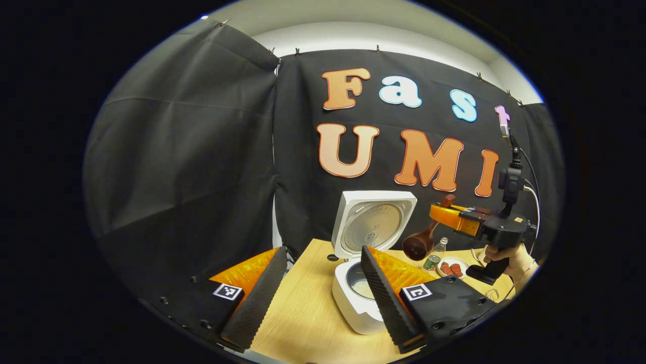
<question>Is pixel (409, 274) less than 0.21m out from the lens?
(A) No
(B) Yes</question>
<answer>(B) Yes</answer>
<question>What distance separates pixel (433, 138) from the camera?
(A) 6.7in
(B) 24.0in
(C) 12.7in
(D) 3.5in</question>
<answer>(B) 24.0in</answer>
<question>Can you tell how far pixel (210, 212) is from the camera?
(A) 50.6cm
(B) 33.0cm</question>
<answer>(A) 50.6cm</answer>
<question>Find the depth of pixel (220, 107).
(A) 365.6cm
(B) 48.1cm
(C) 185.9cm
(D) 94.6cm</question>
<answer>(B) 48.1cm</answer>
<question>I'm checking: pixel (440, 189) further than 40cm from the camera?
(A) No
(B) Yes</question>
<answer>(B) Yes</answer>
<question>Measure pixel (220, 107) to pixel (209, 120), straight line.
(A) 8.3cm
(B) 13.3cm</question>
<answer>(A) 8.3cm</answer>
